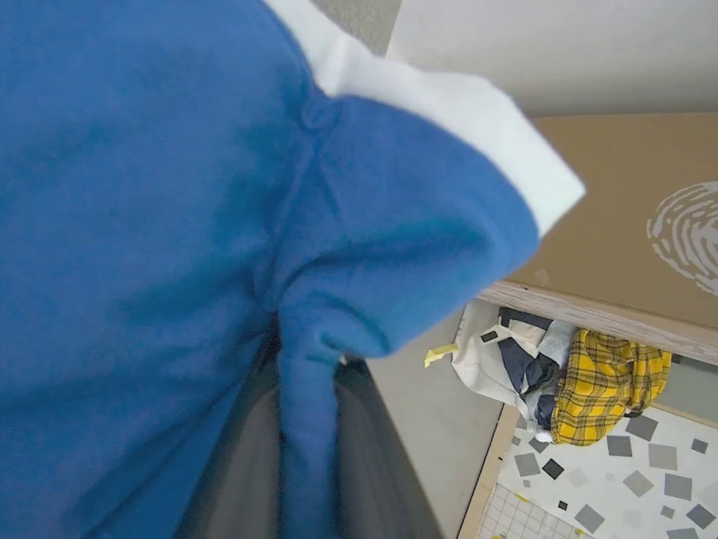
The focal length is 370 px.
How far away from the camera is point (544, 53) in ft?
1.433

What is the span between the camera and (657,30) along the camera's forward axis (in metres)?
0.378

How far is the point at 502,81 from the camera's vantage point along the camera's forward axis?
489mm

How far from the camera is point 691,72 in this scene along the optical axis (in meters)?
0.410

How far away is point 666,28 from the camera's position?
1.225 ft

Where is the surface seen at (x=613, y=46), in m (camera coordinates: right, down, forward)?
(0.256, -0.225, 0.406)

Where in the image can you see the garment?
(58, 225)

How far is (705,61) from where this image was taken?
0.391 m

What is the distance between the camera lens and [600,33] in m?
0.398

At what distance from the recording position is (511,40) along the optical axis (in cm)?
43.2
